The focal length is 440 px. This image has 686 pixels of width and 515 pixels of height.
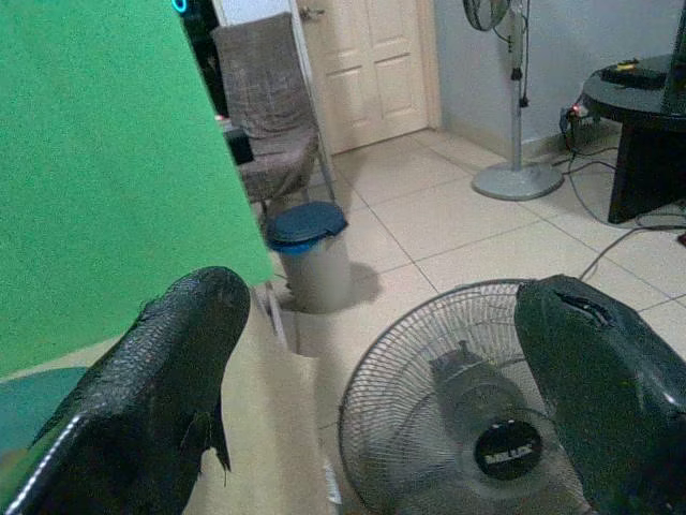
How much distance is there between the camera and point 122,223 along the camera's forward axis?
12.41 inches

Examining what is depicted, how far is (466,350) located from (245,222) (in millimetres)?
408

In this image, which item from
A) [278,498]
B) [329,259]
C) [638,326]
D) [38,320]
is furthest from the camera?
[329,259]

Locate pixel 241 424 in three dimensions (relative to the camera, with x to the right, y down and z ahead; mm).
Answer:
(-64, 100, 264)

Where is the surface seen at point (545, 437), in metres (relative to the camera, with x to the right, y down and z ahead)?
(0.263, 0.238, 0.580)

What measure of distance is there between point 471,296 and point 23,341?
19.01 inches

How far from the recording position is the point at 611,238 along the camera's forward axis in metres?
1.308

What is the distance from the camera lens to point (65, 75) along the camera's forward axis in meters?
0.260

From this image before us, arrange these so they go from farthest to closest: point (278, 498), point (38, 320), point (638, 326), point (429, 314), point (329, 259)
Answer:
1. point (329, 259)
2. point (429, 314)
3. point (38, 320)
4. point (278, 498)
5. point (638, 326)

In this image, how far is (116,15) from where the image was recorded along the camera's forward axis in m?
0.252

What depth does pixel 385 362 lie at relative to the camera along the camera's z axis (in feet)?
1.975

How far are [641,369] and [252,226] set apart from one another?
1.027 feet

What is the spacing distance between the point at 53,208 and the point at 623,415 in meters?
0.338

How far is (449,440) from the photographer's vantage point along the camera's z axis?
0.600 meters

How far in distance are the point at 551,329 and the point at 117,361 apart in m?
0.076

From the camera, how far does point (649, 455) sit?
6.1 cm

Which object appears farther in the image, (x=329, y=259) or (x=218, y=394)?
(x=329, y=259)

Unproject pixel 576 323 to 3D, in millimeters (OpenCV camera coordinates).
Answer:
(40, 11, 76)

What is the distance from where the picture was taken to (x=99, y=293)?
1.102 ft

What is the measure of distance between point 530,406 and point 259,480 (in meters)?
0.480

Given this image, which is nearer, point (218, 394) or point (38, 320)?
point (218, 394)

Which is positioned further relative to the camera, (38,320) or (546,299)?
(38,320)

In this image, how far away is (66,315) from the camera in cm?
33.7
